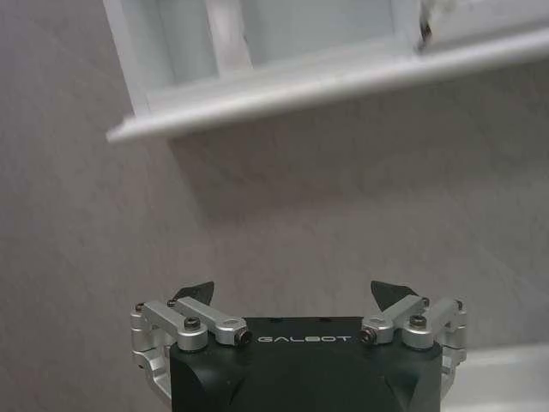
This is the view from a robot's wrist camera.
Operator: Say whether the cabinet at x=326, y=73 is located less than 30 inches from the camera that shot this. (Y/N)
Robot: Y
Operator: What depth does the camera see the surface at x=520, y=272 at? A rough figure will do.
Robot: 17 inches
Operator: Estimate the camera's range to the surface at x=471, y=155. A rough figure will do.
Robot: 16 inches
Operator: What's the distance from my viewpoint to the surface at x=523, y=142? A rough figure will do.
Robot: 15 inches
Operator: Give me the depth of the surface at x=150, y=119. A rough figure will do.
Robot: 12 inches
